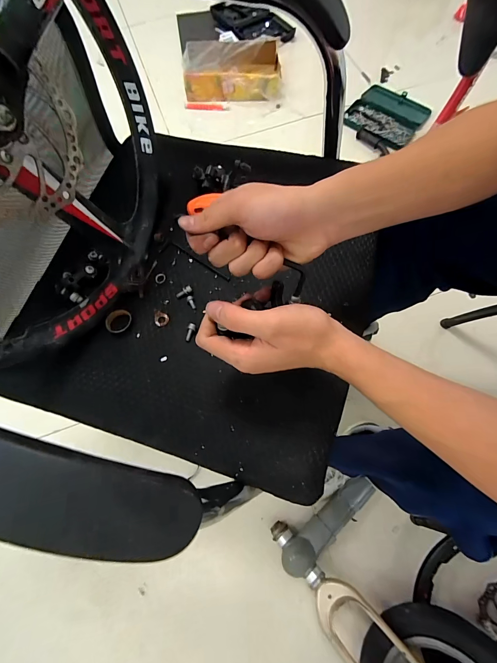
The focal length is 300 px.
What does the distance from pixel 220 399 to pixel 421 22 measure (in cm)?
184.7

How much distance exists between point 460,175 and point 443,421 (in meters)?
0.210

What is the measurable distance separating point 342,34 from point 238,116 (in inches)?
37.79

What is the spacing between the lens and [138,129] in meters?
0.403

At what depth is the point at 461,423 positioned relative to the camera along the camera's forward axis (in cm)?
21.8

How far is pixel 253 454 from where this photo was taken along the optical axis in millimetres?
322

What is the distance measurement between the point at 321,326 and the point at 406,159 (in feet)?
0.531

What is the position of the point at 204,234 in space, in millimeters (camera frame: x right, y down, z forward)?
(-37, -83, 262)

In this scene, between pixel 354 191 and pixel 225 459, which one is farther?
pixel 225 459

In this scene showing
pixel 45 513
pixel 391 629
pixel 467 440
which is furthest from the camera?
pixel 391 629

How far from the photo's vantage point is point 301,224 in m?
0.243

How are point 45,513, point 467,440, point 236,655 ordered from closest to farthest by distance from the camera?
point 45,513 < point 467,440 < point 236,655

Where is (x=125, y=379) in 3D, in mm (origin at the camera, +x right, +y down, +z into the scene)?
(-147, 58, 366)

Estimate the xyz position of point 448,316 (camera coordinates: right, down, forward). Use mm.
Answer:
(557, -42, 839)

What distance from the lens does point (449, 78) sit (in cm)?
113.4

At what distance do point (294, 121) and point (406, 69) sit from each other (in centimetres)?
50.1

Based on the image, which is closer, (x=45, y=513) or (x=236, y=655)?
(x=45, y=513)

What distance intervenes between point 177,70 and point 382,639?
177.4 cm

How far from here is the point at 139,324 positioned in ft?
1.274

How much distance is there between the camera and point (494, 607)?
626 millimetres

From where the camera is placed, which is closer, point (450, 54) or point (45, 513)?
point (45, 513)

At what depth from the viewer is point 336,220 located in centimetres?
25.3

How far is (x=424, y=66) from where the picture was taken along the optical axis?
3.885 feet
